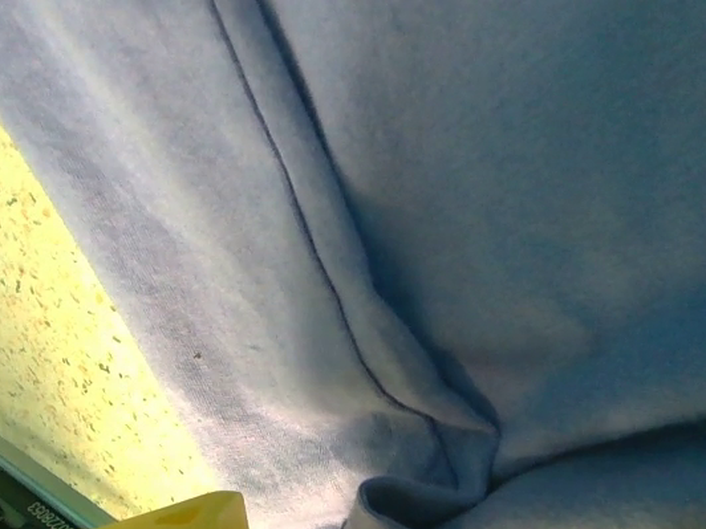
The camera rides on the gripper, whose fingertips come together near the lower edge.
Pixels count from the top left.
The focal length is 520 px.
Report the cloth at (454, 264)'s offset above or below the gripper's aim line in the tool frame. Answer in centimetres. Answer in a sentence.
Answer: The up/down move of the end effector in its own frame that lines it up with the cloth at (454, 264) is 4.5 centimetres up.
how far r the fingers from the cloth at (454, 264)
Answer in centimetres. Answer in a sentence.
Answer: The Euclidean distance from the gripper fingertips to the cloth is 4.7 centimetres.
